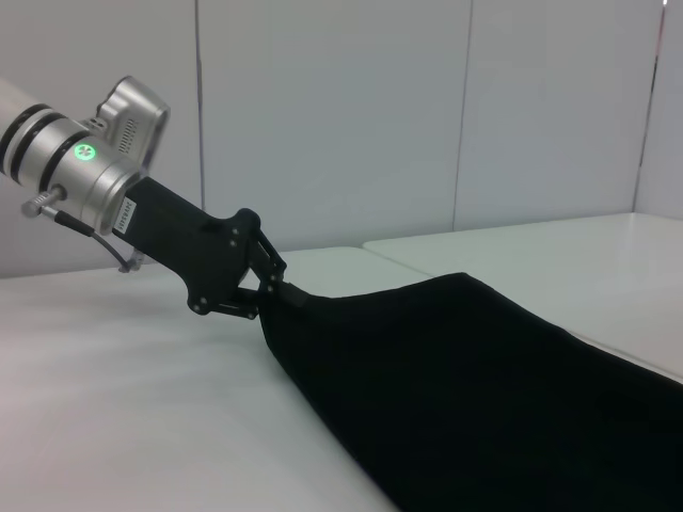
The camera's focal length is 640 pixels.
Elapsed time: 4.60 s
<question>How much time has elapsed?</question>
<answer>4.60 s</answer>
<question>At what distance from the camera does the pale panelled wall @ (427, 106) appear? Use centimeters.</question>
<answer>91.2 centimetres.</answer>
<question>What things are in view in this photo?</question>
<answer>A robot arm with a gripper, a piece of dark cloth, a white work surface and pale wall panels.</answer>
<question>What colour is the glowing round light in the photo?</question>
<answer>Green</answer>
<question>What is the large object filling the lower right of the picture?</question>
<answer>A piece of dark fabric</answer>
